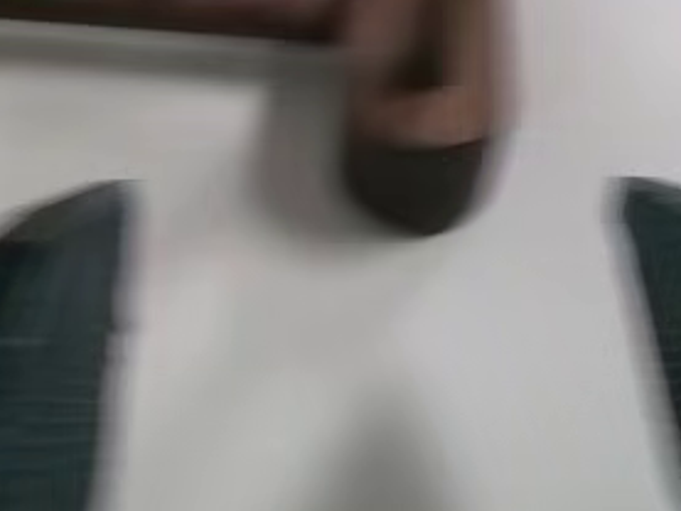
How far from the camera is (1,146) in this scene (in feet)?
0.468

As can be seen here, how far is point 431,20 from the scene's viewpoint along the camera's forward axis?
4.91 inches

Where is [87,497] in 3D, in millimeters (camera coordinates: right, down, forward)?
(-23, 22, 89)

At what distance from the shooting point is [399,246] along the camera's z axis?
0.136 metres

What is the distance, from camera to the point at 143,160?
0.142 metres

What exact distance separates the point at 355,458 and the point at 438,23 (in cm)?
5.5

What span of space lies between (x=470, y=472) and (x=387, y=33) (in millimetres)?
60

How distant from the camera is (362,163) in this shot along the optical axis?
133mm

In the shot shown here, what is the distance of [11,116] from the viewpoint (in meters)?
0.146

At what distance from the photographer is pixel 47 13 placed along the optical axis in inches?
5.87

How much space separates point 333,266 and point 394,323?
0.012 metres

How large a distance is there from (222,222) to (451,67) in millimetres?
38

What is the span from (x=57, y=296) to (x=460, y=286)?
6.5 cm

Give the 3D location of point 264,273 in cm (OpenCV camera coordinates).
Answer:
(-1.0, 0.2, 13.2)

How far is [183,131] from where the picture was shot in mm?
145

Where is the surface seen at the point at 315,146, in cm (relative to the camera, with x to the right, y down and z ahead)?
(-0.4, -1.7, 14.6)

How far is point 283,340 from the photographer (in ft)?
0.415
